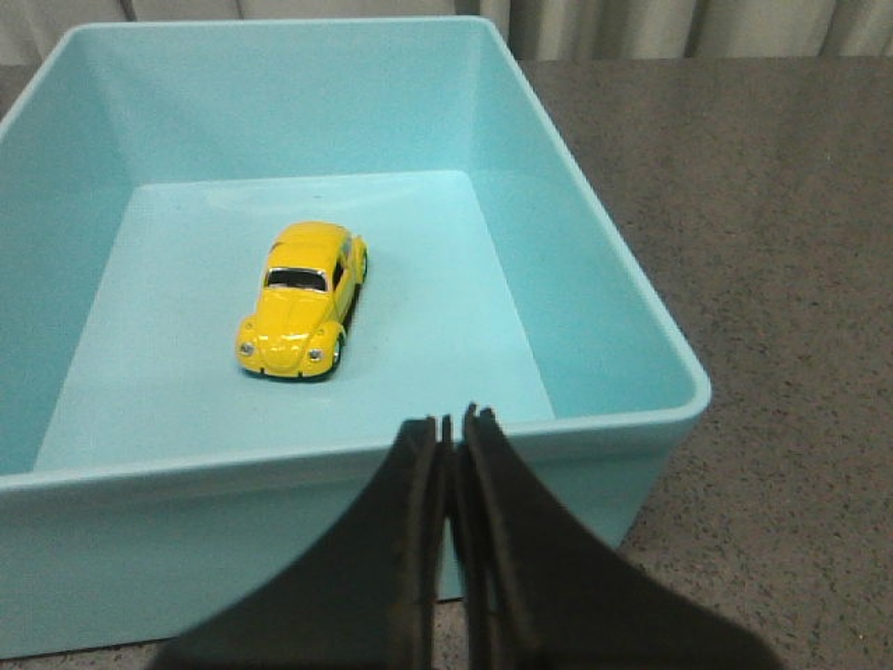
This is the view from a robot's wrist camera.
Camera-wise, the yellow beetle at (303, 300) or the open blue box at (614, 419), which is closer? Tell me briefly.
That's the open blue box.

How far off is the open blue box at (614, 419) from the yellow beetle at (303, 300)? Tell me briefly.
Approximately 180 millimeters.

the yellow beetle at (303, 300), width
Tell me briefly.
Just about 45 millimeters.

